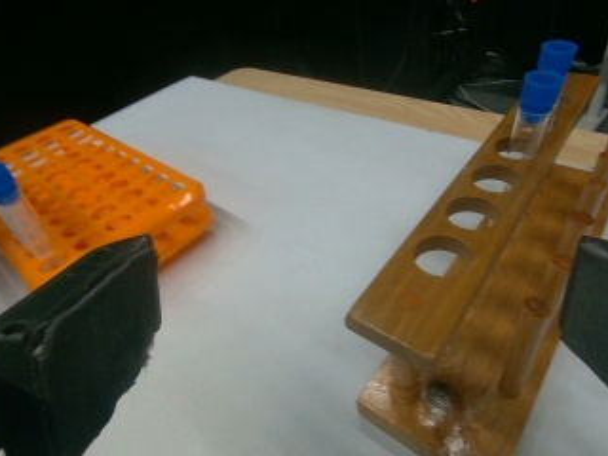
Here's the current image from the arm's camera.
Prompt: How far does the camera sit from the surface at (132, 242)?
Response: roughly 8.2 centimeters

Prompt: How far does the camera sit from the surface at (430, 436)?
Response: roughly 17.9 centimeters

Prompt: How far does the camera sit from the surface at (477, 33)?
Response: roughly 180.6 centimeters

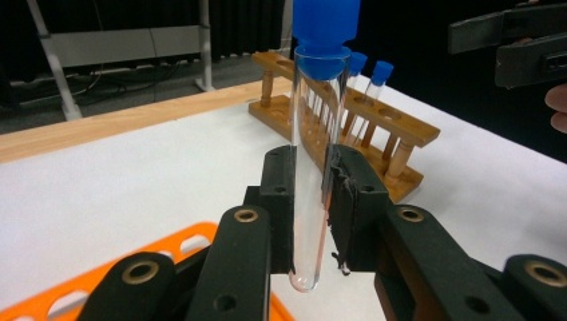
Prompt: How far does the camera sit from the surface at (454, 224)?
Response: roughly 29.1 centimeters

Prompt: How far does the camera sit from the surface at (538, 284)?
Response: roughly 5.4 centimeters

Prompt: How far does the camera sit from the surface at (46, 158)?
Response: roughly 29.9 centimeters

